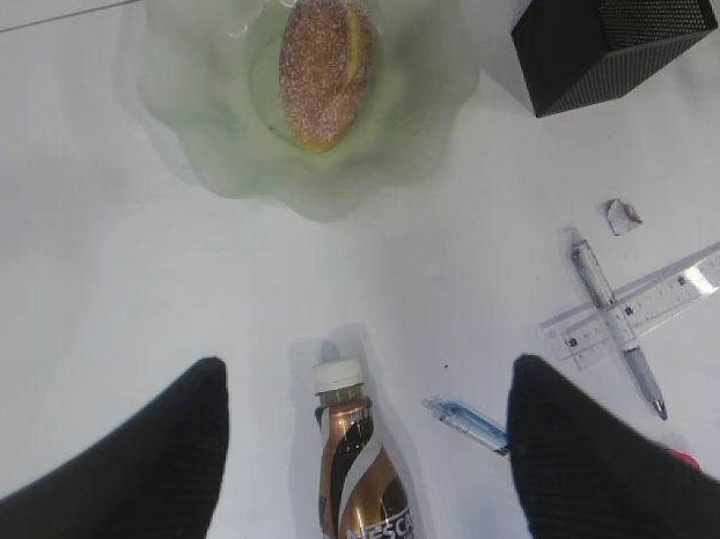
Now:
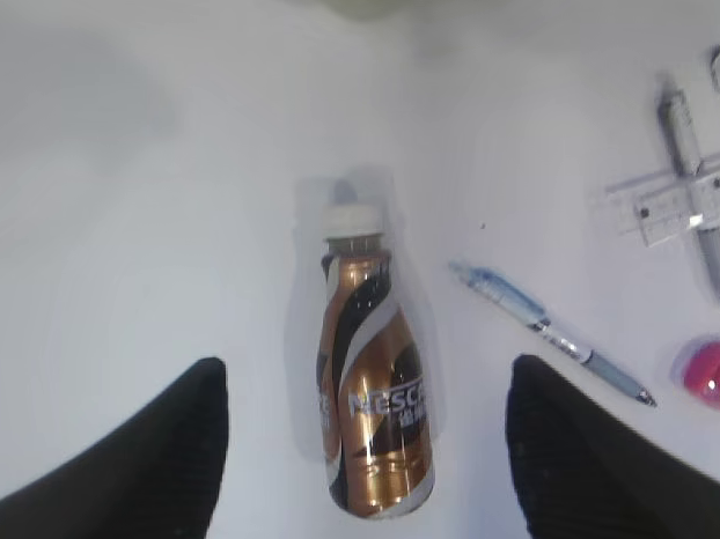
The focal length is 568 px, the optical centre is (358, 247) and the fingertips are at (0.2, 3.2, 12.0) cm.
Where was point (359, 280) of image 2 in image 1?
[347, 426]
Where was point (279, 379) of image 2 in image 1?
[288, 526]
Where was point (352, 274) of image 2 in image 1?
[340, 422]
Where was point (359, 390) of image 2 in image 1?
[355, 526]
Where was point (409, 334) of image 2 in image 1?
[393, 470]
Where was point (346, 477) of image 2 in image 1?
out of view
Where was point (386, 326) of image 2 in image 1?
[372, 465]
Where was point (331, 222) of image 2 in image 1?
[320, 378]
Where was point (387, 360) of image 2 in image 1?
[376, 495]
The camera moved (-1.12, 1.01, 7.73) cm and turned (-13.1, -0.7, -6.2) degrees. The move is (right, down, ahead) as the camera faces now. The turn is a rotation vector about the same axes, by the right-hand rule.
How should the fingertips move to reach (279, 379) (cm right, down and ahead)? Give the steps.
Same point in image 1: (288, 526)
Lens distortion: small
Corrected for the turn = (288, 526) rotated by (13.1, 0.7, 6.2) degrees = (279, 371)
Shift in y = 371 − 379 = -8 px, too small to triangulate
Depth by eye ≈ 33.4 cm
Right of the camera = (x − centre x) × depth ÷ focal length = (279 − 358) × 33.4 ÷ 568 = -4.6 cm
Down from the camera = (y − centre y) × depth ÷ focal length = (379 − 247) × 33.4 ÷ 568 = 7.8 cm
Offset = (right, down, depth) − fingertips = (-4.6, 7.8, 33.4) − (0.2, 3.2, 12.0) = (-4.8, 4.6, 21.4) cm
Would the fingertips close on that exact spot? no
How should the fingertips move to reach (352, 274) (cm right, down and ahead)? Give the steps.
Same point in image 1: (340, 422)
Lens distortion: small
Corrected for the turn = (340, 422) rotated by (13.1, 0.7, 6.2) degrees = (336, 285)
Shift in x = 336 − 352 = -16 px
Pixels from centre = 336 − 358 = -22 px
Depth = (focal length × move right − pixels from centre × move ahead) ÷ shift = (568 × (-1.12) − (-22) × 7.73) ÷ (-16) = (-636.16 − (-170.06)) ÷ (-16) = -466.1 ÷ (-16) = 29.1 cm
Right of the camera = (x − centre x) × depth ÷ focal length = (352 − 358) × 29.1 ÷ 568 = -0.3 cm
Down from the camera = (y − centre y) × depth ÷ focal length = (274 − 247) × 29.1 ÷ 568 = 1.4 cm
Offset = (right, down, depth) − fingertips = (-0.3, 1.4, 29.1) − (0.2, 3.2, 12.0) = (-0.5, -1.8, 17.1) cm
Would the fingertips close on that exact spot? no
